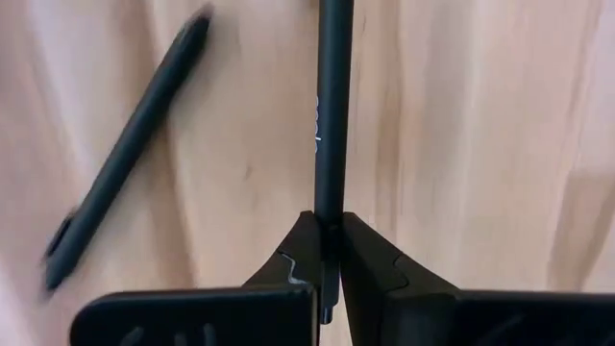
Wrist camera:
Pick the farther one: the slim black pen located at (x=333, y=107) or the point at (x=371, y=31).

the point at (x=371, y=31)

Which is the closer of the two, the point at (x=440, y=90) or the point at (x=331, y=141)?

the point at (x=331, y=141)

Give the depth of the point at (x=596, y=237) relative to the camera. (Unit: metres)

0.159 meters

